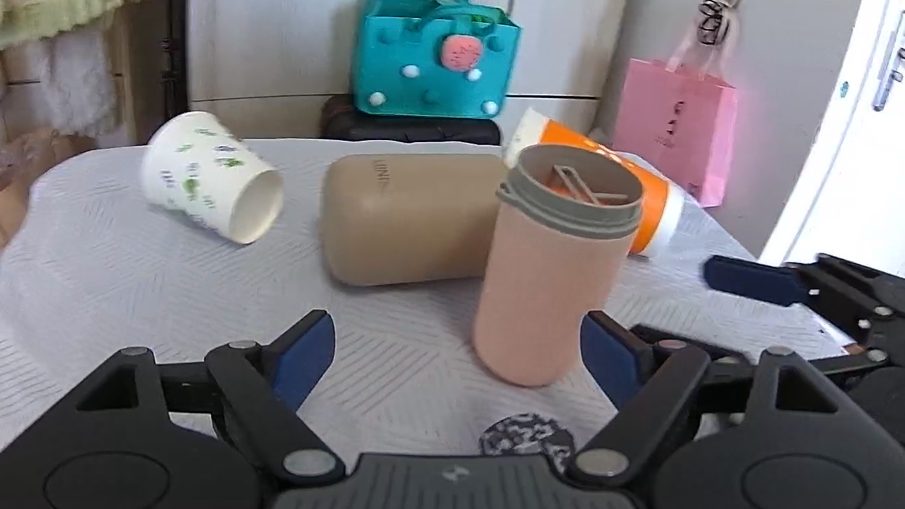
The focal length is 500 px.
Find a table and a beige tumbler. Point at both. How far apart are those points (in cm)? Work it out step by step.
Table: at (113, 271), depth ~ 25.2 cm
Beige tumbler: at (407, 218), depth ~ 26.0 cm
Difference across the image ~ 18.7 cm
Depth difference = 26.0 - 25.2 = 0.8 cm
Total distance = sqrt(difference across the image**2 + depth difference**2) = sqrt(18.7**2 + 0.8**2) = 18.7 cm
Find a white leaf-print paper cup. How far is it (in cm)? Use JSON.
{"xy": [213, 188], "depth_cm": 27.4}
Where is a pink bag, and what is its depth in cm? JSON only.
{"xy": [680, 131], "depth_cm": 97.1}
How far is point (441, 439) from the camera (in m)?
0.21
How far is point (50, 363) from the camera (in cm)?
18.5
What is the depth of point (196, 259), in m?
0.28
